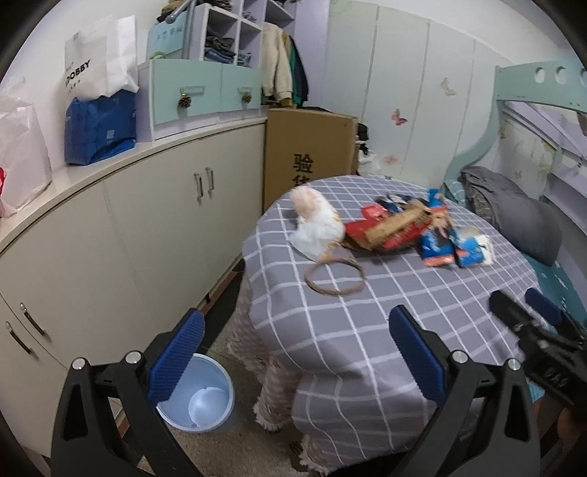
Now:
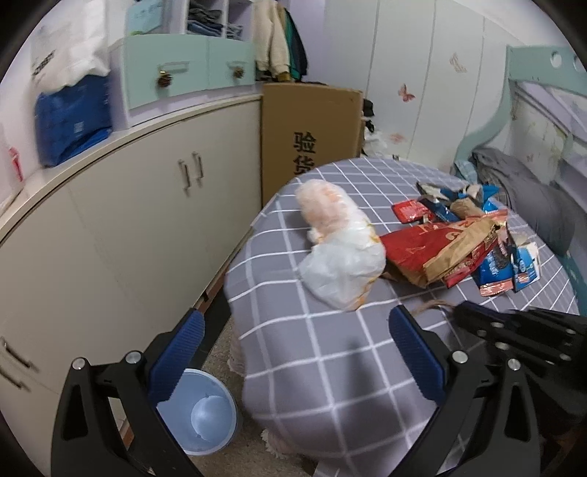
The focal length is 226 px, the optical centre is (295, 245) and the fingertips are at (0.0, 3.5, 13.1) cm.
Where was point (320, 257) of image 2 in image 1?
[302, 230]
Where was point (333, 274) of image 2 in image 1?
[310, 239]
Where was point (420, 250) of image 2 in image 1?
[367, 227]
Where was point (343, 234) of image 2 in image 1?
[317, 217]
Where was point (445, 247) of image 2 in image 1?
[381, 223]
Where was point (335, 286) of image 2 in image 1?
[311, 246]
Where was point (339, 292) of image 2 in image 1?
[313, 249]
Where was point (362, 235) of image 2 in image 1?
[328, 217]
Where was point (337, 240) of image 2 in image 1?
[313, 220]
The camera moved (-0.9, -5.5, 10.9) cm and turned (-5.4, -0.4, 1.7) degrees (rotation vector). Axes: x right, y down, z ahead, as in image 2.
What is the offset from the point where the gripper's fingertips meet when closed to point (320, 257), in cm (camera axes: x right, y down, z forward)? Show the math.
Match in image 1: (302, 230)
Lens distortion: small
With the camera's turn undone = (302, 230) rotated by (5.4, 0.4, -1.7) degrees = (303, 208)
Disparity in y = 208 − 257 = -49 px
Pixels from centre = 208 − 245 = -37 px
Depth = (focal length × move down − pixels from centre × move ahead) / disparity = (226 × (-5.5) − (-37) × 10.9) / (-49) = (-1243 − (-403.3)) / (-49) = -839.7 / (-49) = 17.1 cm
Right of the camera = (x − centre x) × depth / focal length = (320 − 295) × 17.1 / 226 = 1.9 cm
Down from the camera = (y − centre y) × depth / focal length = (257 − 245) × 17.1 / 226 = 0.9 cm
From the fingertips = (right, down, depth) − fingertips = (1.9, 0.9, 17.1) − (0.0, 3.5, 13.1) = (1.9, -2.6, 4.0) cm
If I closed now, would that point be between the fingertips? no
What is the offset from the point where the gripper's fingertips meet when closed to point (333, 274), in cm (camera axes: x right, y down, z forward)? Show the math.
Match in image 1: (310, 239)
Lens distortion: small
With the camera's turn undone = (310, 239) rotated by (5.4, 0.4, -1.7) degrees = (311, 217)
Disparity in y = 217 − 274 = -57 px
Pixels from centre = 217 − 245 = -28 px
Depth = (focal length × move down − pixels from centre × move ahead) / disparity = (226 × (-5.5) − (-28) × 10.9) / (-57) = (-1243 − (-305.2)) / (-57) = -937.8 / (-57) = 16.5 cm
Right of the camera = (x − centre x) × depth / focal length = (333 − 295) × 16.5 / 226 = 2.8 cm
Down from the camera = (y − centre y) × depth / focal length = (274 − 245) × 16.5 / 226 = 2.1 cm
From the fingertips = (right, down, depth) − fingertips = (2.8, 2.1, 16.5) − (0.0, 3.5, 13.1) = (2.8, -1.4, 3.4) cm
If I closed now, would that point be between the fingertips? no
